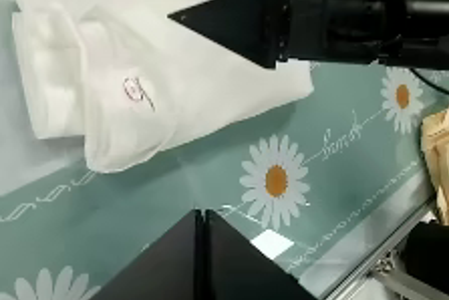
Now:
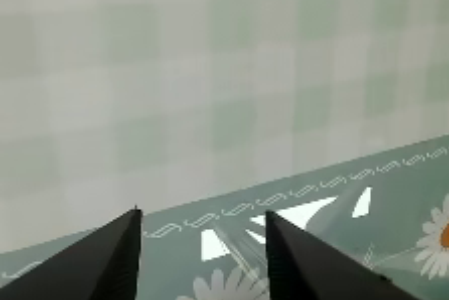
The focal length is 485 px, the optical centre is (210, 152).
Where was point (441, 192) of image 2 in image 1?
[244, 144]
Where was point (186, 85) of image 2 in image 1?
out of view
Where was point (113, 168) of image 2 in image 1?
out of view
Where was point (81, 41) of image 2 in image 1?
out of view
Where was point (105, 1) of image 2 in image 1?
out of view
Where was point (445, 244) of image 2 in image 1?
[275, 192]
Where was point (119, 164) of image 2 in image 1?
out of view
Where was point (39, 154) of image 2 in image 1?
out of view
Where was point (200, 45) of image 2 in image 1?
out of view
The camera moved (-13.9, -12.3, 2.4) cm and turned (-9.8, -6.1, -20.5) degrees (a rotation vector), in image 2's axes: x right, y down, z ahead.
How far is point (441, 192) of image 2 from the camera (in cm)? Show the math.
Same point in image 1: (244, 144)
Lens distortion: small
Corrected for the turn = (244, 144) rotated by (9.8, 6.1, 20.5) degrees = (312, 83)
Parallax in x = 312 - 441 = -129 px
Pixels from centre = 312 - 210 = 102 px
Depth = (focal length · move right - pixels from centre · move ahead) / parallax = (485 · (-13.9) - 102 · 2.4) / (-129) = (-6741.5 - 244.8) / (-129) = -6986.3 / (-129) = 54.2 cm
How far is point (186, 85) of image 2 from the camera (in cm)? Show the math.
Same point in image 1: out of view, so can't triangulate
Estimated depth ≈ 35.6 cm
